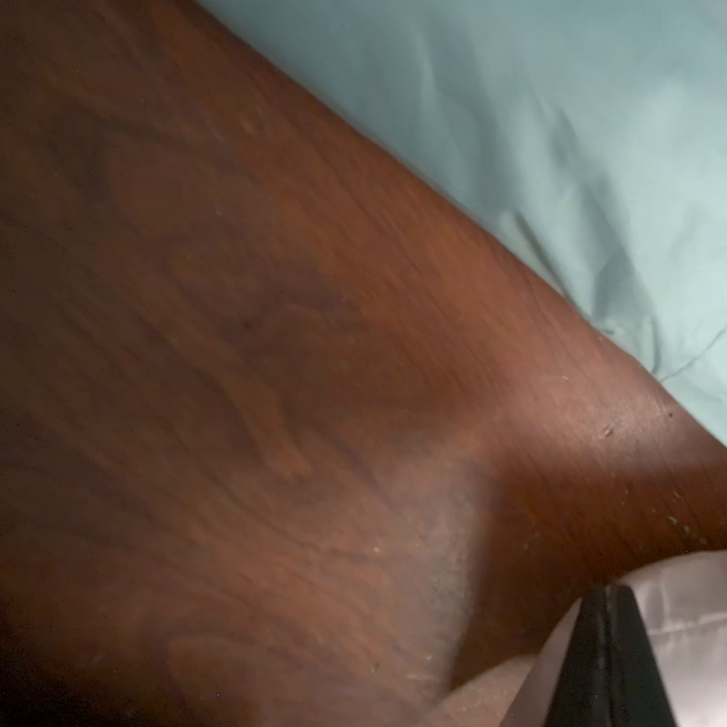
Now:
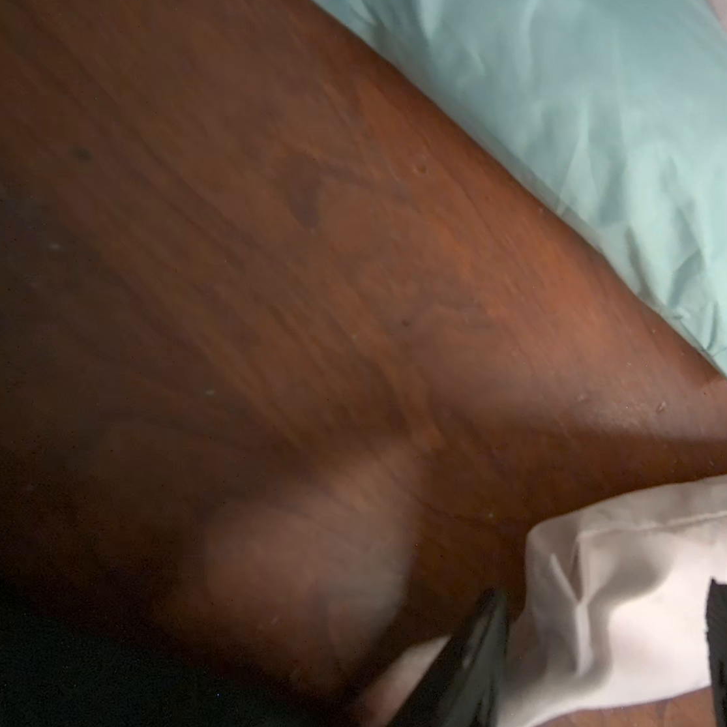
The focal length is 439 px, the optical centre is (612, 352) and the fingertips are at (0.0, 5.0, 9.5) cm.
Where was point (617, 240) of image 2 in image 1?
[512, 230]
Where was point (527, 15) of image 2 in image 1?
out of view
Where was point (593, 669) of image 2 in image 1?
out of view
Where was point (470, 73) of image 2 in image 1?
out of view
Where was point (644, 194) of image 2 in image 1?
[533, 170]
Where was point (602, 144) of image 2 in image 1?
[460, 97]
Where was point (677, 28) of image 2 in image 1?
out of view
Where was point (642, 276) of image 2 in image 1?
[557, 277]
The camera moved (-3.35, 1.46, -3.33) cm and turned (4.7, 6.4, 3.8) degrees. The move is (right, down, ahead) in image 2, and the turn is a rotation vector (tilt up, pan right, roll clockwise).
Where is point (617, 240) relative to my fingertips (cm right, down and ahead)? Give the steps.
Same point in image 1: (512, 230)
Lens distortion: small
Corrected for the turn = (512, 230) rotated by (-4.7, -6.4, -3.8) degrees = (454, 273)
Shift in x = 454 - 617 = -163 px
Pixels from centre = 454 - 612 = -158 px
Depth = (focal length * move right - pixels from centre * move ahead) / shift = (439 * (-3.35) - (-158) * (-3.33)) / (-163) = (-1470.65 - 526.14) / (-163) = -1996.79 / (-163) = 12.3 cm
Right of the camera ≈ 0.2 cm
Down from the camera ≈ -2.9 cm
Offset = (right, down, depth) - fingertips = (0.2, -2.9, 12.3) - (0.0, 5.0, 9.5) = (0.2, -7.9, 2.8) cm
Is that point where the fingertips would close? no
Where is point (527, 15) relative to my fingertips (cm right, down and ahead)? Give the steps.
Same point in image 1: out of view, so can't triangulate
Estimated depth ≈ 9.1 cm
Right of the camera ≈ -1.7 cm
Down from the camera ≈ -6.5 cm
Offset = (right, down, depth) - fingertips = (-1.7, -6.5, 9.1) - (0.0, 5.0, 9.5) = (-1.7, -11.5, -0.4) cm
Is that point where the fingertips would close? no
